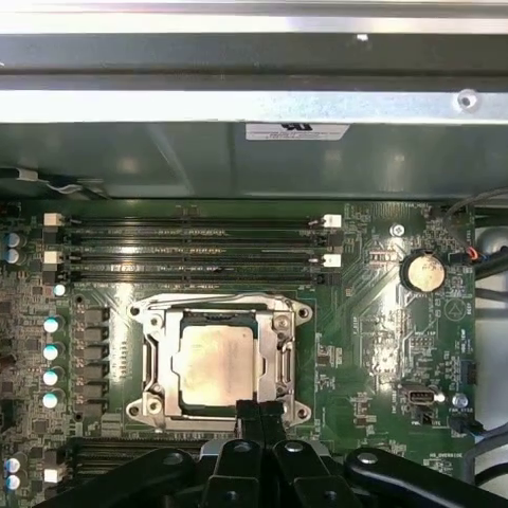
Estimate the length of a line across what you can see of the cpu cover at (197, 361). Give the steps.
True span ≈ 8.2 cm
Edge pixels: (144, 361), (295, 363)
Span in the image = √((295 - 144)² + (363 - 361)²) = 151 px
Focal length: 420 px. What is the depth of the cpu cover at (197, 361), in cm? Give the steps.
Depth = focal length · true span / span in the image = 420 · 8.2 / 151 = 22.8 cm
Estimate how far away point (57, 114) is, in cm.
8.7
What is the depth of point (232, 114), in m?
0.087
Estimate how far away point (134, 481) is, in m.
0.097
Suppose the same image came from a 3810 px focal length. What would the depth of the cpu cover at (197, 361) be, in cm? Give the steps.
Depth = focal length · true span / span in the image = 3810 · 8.2 / 151 = 206.9 cm
